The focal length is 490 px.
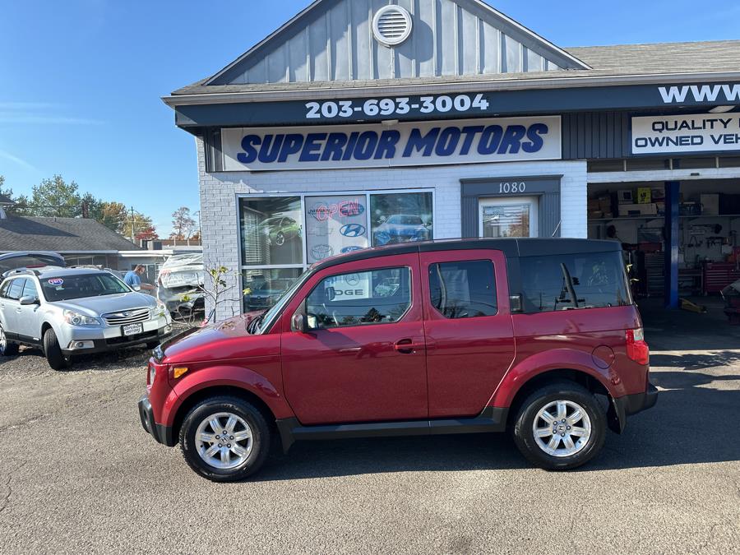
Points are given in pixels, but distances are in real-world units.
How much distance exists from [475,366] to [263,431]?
174 cm

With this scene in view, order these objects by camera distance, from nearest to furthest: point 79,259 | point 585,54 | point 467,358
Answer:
point 467,358 < point 585,54 < point 79,259

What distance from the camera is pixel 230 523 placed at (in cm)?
326

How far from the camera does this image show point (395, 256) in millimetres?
4035

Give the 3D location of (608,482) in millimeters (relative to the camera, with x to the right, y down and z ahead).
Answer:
(1782, 1533, 3648)

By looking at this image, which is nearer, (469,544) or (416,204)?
(469,544)

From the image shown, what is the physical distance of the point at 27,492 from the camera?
384cm

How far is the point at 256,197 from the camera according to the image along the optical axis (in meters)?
8.50

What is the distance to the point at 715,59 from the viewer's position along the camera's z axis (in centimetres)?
854

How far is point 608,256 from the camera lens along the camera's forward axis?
13.4 ft

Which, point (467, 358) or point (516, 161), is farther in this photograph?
point (516, 161)

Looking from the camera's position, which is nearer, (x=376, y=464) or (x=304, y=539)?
(x=304, y=539)

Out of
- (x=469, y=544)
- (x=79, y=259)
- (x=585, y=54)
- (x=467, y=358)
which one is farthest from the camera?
(x=79, y=259)

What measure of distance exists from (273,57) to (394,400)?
23.2 ft

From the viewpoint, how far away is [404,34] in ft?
27.9

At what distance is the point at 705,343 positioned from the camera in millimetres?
8344

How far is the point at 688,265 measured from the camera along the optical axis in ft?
52.6

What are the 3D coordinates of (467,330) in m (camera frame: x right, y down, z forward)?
(0.77, 0.42, 3.86)

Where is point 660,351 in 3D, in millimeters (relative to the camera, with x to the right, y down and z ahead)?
(4681, 1192, 7848)

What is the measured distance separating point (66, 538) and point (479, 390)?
3.03m

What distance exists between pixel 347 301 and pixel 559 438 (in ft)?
6.56

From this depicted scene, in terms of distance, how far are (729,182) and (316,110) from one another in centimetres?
1445

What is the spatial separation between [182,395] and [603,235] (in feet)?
51.9
